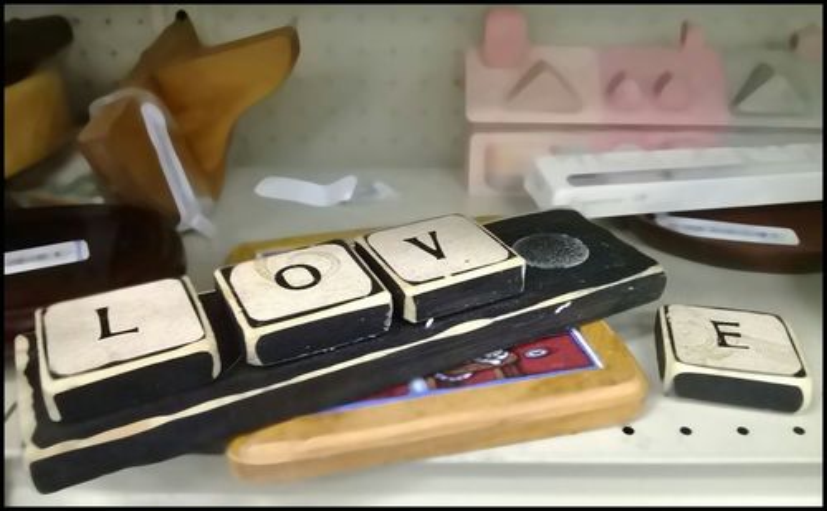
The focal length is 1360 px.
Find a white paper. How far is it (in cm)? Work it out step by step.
Position in the image: (323, 191)
Edges: (255, 189), (397, 194)
Size in the image = √((397 − 255)² + (194 − 189)²) = 142 px
Actual size ≈ 8.3 cm
Depth = focal length × actual size / size in the image = 1360 × 8.3 / 142 = 79.5 cm
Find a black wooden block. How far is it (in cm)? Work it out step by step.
Position in the image: (353, 369)
Edges: (25, 458), (650, 260)
Size in the image = √((650 − 25)² + (458 − 260)²) = 656 px
Actual size ≈ 28.5 cm
Depth = focal length × actual size / size in the image = 1360 × 28.5 / 656 = 59.1 cm
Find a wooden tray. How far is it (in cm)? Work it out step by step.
Position in the image: (455, 414)
Edges: (230, 463), (640, 371)
Size in the image = √((640 − 230)² + (463 − 371)²) = 420 px
Actual size ≈ 18.1 cm
Depth = focal length × actual size / size in the image = 1360 × 18.1 / 420 = 58.6 cm
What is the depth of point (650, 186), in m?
0.714
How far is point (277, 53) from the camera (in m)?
0.722
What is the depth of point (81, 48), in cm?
80.0
